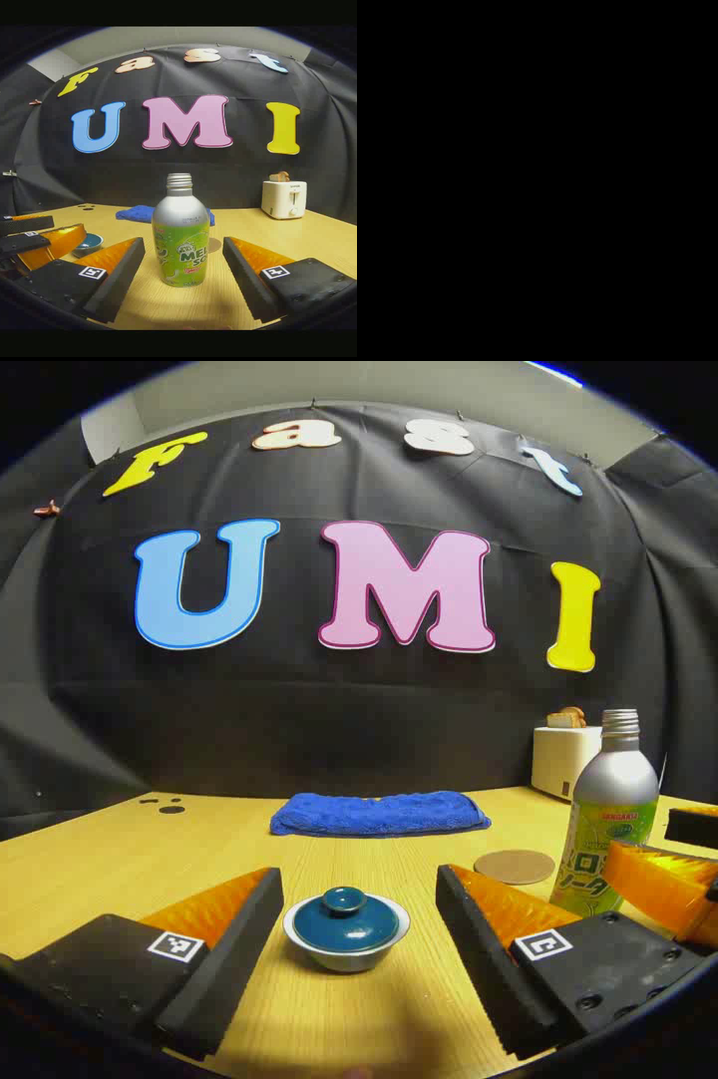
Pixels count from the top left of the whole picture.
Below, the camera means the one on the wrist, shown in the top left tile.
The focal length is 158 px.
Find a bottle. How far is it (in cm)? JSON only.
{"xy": [181, 238], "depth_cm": 17.1}
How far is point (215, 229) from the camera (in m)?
0.453
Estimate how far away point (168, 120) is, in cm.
64.7
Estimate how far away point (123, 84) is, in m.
0.636
